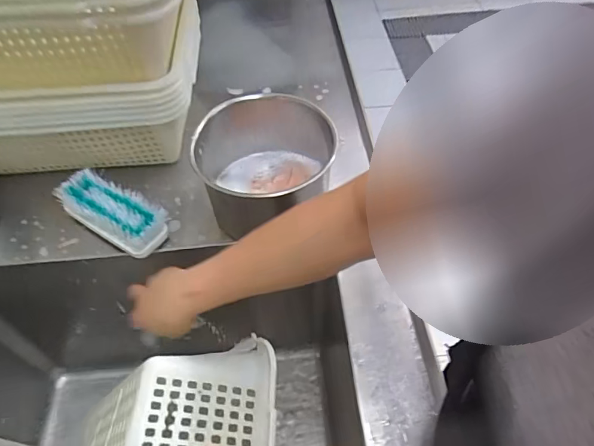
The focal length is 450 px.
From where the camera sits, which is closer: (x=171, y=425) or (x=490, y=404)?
(x=490, y=404)

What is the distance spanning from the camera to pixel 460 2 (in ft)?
8.315

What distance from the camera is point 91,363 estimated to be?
0.843m

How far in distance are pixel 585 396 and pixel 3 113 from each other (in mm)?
644

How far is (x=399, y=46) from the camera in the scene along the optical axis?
2.350m

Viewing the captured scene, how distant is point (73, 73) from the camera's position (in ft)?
1.770

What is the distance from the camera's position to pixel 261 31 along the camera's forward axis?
3.560 feet

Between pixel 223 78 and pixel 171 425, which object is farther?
pixel 223 78

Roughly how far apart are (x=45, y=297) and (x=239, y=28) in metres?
0.719

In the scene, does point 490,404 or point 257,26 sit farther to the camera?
point 257,26

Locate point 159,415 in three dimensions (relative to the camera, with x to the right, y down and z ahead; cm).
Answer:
(-12.7, 17.9, 41.8)

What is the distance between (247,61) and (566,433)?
1.009 m

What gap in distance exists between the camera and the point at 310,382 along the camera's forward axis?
831 millimetres

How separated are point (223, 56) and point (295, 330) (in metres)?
0.623

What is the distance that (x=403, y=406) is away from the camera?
0.452 metres

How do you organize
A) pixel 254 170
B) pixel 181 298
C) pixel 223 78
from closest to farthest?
pixel 181 298, pixel 254 170, pixel 223 78

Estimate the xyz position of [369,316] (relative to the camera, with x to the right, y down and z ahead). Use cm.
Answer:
(8.4, 10.9, 52.3)

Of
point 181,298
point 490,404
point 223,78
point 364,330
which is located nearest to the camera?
point 490,404

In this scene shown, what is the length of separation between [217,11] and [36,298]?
703mm

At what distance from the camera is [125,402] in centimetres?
44.8

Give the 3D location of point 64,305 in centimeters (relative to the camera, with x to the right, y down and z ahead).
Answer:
(-35.2, 12.5, 68.1)

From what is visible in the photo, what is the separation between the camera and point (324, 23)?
111.0 centimetres

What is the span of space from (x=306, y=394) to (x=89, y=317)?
39.6 centimetres
